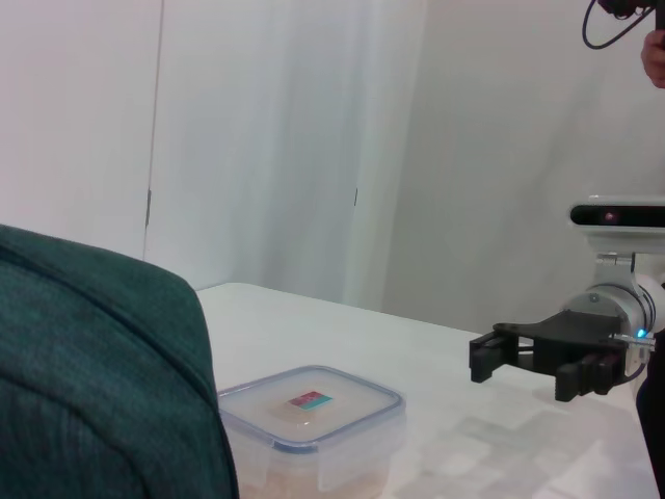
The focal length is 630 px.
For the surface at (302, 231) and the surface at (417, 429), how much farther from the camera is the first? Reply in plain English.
Measured from the camera, the surface at (302, 231) sits behind the surface at (417, 429) by 22 in.
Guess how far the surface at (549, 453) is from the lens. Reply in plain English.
The surface at (549, 453) lies at roughly 22 in from the camera.
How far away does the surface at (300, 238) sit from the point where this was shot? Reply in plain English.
From the lens, the surface at (300, 238) is about 44 in away.
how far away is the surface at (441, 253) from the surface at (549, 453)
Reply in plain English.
distance from the surface at (549, 453) to the surface at (441, 253) is roughly 36 in
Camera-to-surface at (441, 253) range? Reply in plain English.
The range from the camera to the surface at (441, 253) is 57 in.
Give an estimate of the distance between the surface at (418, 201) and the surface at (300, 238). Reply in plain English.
The surface at (418, 201) and the surface at (300, 238) sit about 17 in from each other.
